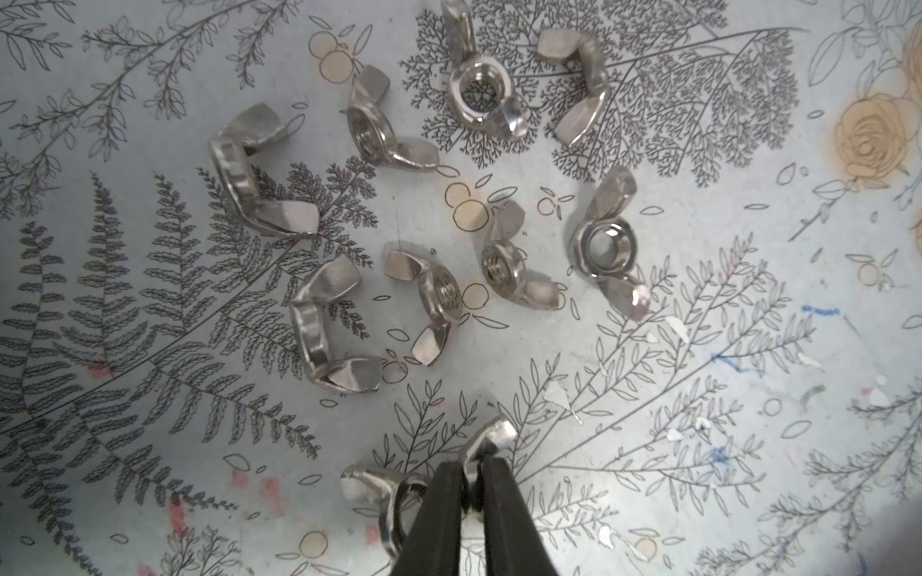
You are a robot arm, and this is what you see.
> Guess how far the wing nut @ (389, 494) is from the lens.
It's about 0.090 meters away.
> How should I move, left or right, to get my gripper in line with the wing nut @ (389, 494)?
Looks like left.
